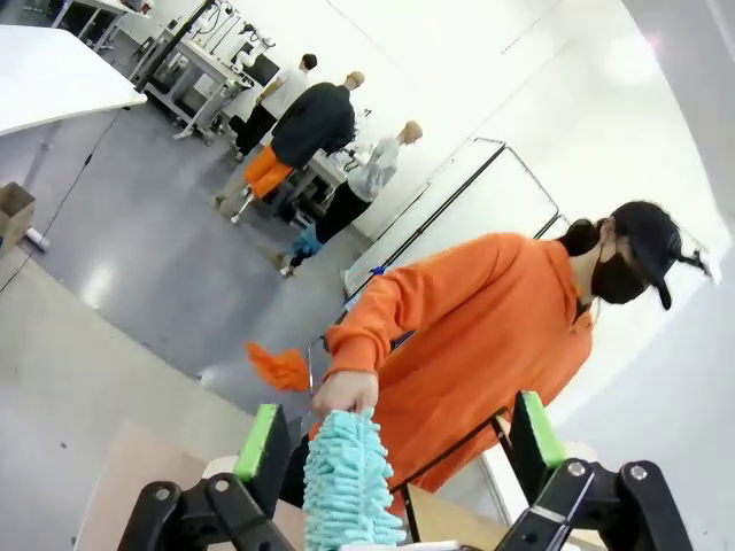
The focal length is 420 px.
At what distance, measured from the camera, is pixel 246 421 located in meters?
1.858

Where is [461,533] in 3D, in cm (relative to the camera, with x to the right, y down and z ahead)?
(15.2, 41.3, 58.7)

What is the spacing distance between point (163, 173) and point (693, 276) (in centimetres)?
375.1

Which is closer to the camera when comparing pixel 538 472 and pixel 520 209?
pixel 538 472

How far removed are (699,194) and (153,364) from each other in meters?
3.262

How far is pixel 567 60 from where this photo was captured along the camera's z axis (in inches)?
172.58

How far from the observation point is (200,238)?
280.1 cm

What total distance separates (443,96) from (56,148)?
4383 millimetres

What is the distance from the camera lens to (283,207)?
4207mm

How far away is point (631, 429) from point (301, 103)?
3.339 metres

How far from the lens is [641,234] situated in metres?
0.705

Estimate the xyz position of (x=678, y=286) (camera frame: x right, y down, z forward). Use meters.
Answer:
(1.678, 0.024, 1.817)

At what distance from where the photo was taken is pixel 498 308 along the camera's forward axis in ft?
2.599

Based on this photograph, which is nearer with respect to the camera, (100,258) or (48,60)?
(48,60)

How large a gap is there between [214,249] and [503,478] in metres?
2.380

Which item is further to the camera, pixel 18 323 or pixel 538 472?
pixel 18 323

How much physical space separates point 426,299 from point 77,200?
2.200 metres

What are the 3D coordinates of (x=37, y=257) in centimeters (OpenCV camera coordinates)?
(-151.4, -11.1, 147.4)

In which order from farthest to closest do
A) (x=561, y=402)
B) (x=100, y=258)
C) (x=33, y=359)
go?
(x=561, y=402), (x=100, y=258), (x=33, y=359)

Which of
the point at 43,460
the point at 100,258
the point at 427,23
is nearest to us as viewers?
the point at 43,460

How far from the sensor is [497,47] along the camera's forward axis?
15.232ft

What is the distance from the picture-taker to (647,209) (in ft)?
2.356

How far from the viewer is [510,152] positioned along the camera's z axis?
11.466 ft
